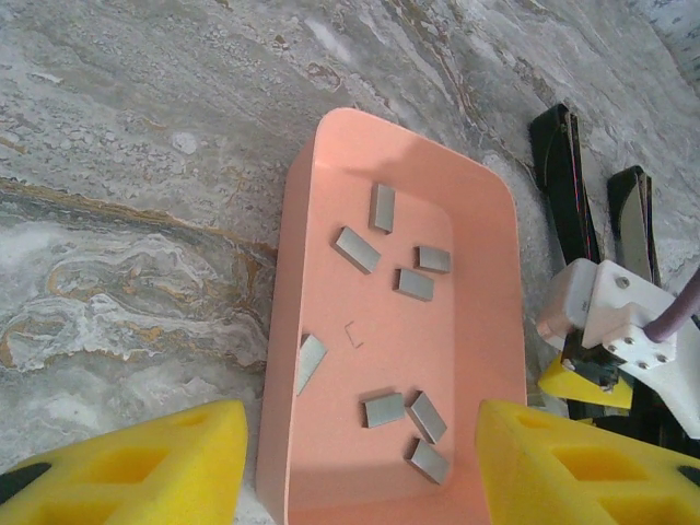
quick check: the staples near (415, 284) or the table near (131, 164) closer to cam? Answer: the table
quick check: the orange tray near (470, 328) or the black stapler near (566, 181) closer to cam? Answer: the orange tray
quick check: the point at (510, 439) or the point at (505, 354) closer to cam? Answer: the point at (510, 439)
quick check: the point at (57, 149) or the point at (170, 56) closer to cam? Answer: the point at (57, 149)
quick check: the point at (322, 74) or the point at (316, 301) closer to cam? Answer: the point at (316, 301)
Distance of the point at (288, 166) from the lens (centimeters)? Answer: roughly 21.8 cm
